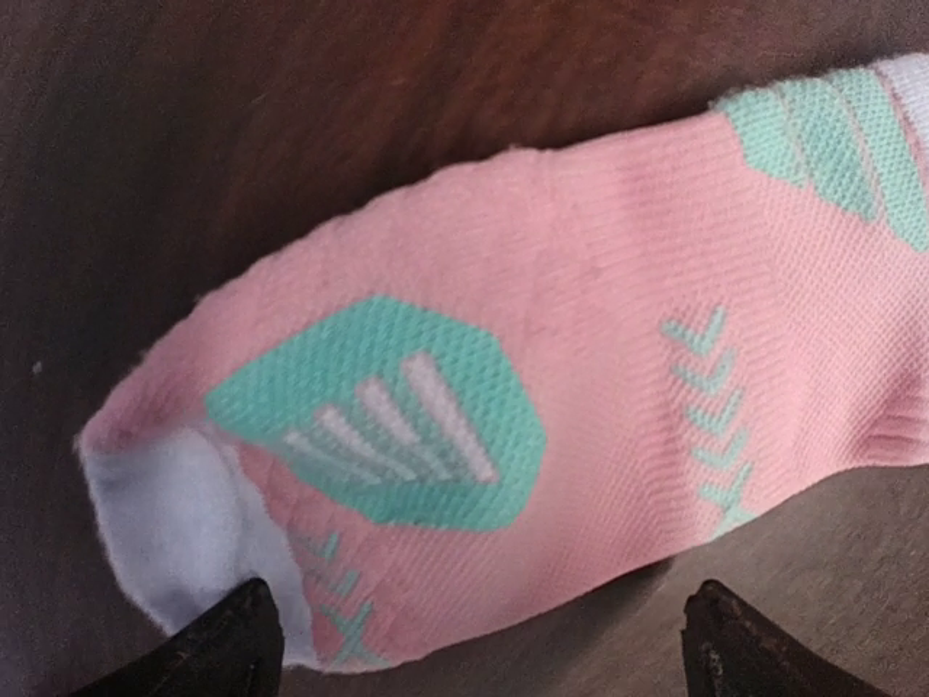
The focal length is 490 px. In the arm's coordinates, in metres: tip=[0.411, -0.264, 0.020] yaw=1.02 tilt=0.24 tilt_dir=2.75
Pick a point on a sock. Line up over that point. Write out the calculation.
Sock: pixel (527, 376)
Where the gripper would land: (482, 616)
Error right in the picture: about 0.008 m
Error up in the picture: about 0.053 m
Picture right, in the arm's axes = (cos(yaw), sin(yaw)) = (cos(1.02), sin(1.02)) = (0.523, 0.852)
Picture up, in the arm's axes = (-sin(yaw), cos(yaw)) = (-0.852, 0.523)
Move = error right * picture right + error up * picture up = 0.008 * (0.523, 0.852) + 0.053 * (-0.852, 0.523) = (-0.041, 0.035) m
Target = tip + move = (0.411, -0.264) + (-0.041, 0.035) = (0.370, -0.229) m
Length of the move = sqrt((-0.041)^2 + 0.035^2) = 0.054 m
Already lined up (within 0.02 m)? 0.054 >= 0.02, so no
